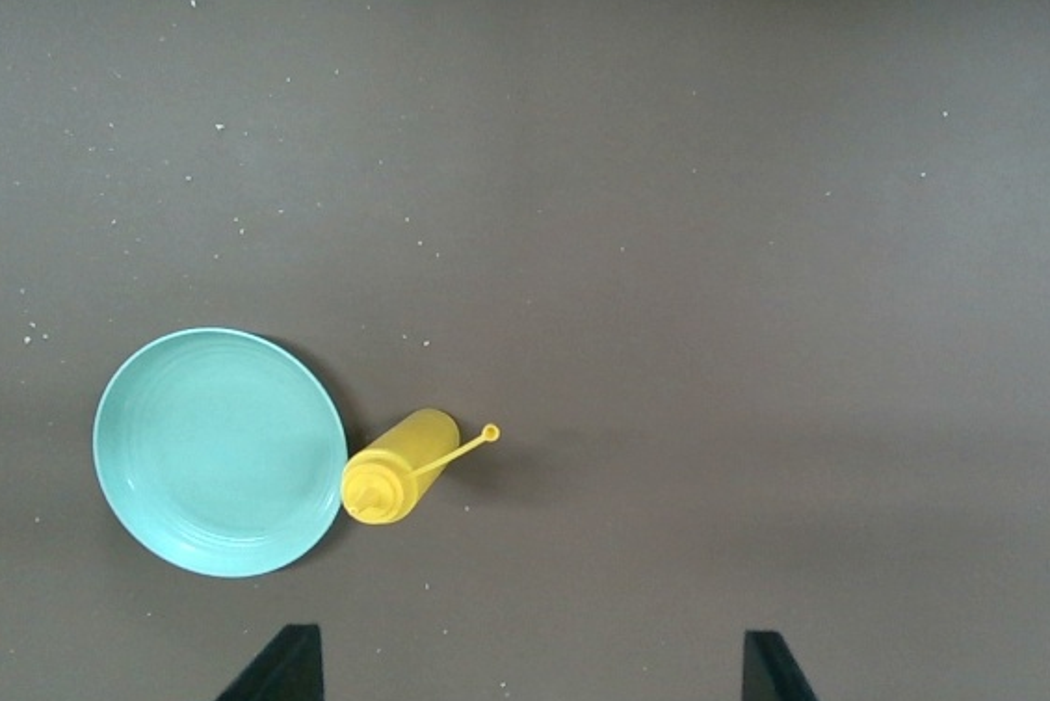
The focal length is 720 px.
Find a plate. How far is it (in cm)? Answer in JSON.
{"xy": [220, 437], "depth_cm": 57.0}
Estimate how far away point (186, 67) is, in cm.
53.3
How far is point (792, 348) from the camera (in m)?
0.56
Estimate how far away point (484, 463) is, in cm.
57.5
